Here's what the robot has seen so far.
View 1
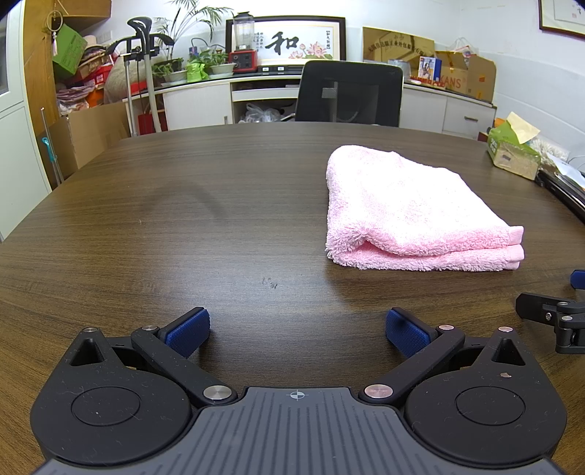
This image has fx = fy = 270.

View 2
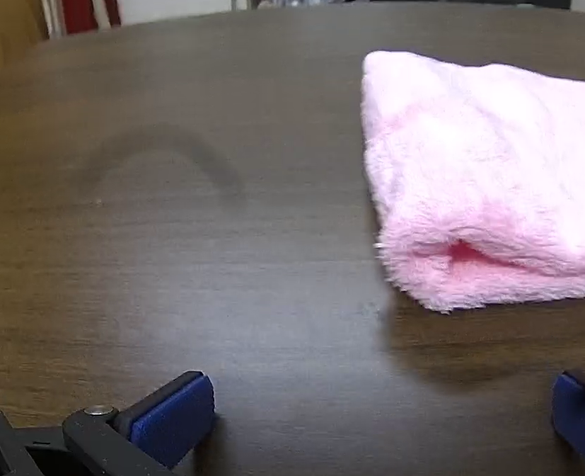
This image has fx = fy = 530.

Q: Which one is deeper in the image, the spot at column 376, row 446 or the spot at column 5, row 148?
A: The spot at column 5, row 148.
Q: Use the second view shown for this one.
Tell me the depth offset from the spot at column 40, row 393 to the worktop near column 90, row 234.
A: 7.4 cm.
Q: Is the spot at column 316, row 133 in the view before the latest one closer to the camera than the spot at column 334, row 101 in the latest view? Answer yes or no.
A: No.
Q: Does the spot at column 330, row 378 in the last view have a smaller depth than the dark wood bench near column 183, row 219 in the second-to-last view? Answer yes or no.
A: Yes.
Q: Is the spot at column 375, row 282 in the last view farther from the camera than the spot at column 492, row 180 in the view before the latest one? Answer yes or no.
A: No.
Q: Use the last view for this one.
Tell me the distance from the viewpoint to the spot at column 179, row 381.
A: 12.8 cm.
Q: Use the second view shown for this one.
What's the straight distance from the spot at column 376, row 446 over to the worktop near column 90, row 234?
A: 17.0 cm.
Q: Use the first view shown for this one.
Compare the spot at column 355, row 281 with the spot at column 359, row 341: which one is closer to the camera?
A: The spot at column 359, row 341.
